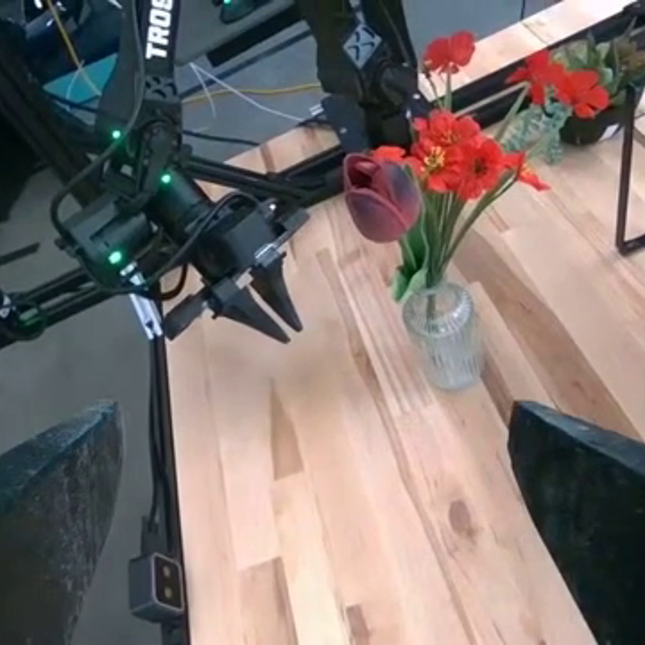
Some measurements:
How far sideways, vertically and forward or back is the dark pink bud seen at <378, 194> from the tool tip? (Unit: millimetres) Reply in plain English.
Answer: About 41 mm to the right, 16 mm up and 189 mm forward.
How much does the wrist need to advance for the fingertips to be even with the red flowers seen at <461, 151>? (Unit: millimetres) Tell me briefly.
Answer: 272 mm along the approach axis.
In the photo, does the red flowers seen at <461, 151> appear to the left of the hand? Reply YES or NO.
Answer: NO.
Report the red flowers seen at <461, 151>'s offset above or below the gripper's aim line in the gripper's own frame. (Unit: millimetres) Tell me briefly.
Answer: Should be 31 mm up.
